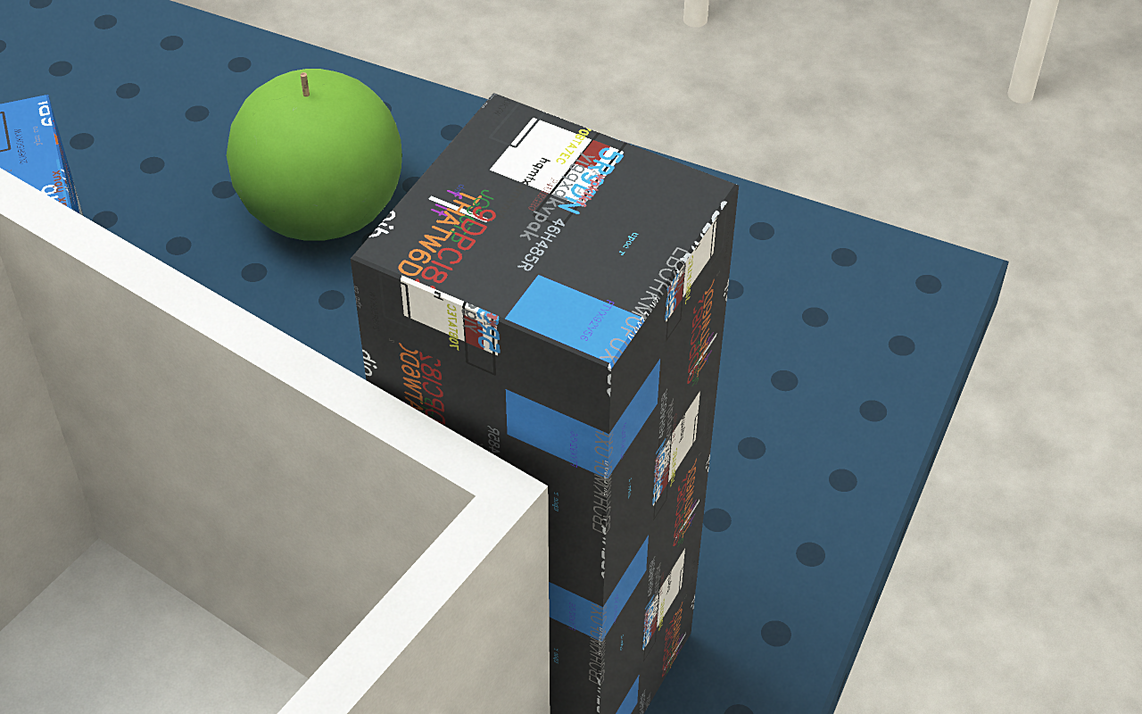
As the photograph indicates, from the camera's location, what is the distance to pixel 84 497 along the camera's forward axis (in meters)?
0.61

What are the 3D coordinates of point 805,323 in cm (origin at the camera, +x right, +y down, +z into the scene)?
(9.2, -1.3, 70.1)

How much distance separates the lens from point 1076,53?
204.1 cm

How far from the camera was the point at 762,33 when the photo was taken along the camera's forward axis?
2062mm

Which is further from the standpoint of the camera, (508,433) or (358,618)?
(358,618)

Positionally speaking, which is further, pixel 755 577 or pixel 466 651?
pixel 755 577

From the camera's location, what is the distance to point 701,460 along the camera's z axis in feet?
1.72

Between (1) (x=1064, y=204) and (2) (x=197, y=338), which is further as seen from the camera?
(1) (x=1064, y=204)

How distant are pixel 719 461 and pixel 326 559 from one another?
0.19m

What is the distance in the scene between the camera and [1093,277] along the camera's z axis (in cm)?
181.8

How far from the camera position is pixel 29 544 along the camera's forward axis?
0.60 meters

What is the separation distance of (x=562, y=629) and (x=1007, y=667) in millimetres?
1103

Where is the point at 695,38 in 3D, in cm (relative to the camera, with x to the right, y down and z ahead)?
(14.3, -36.6, 205.5)

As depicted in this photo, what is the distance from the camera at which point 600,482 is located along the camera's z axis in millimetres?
443

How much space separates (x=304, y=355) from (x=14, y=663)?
0.20 metres

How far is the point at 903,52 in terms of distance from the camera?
2.04m

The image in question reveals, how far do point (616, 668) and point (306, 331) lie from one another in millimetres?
229

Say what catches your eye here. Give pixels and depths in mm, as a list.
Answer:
- box [569, 364]: 415 mm
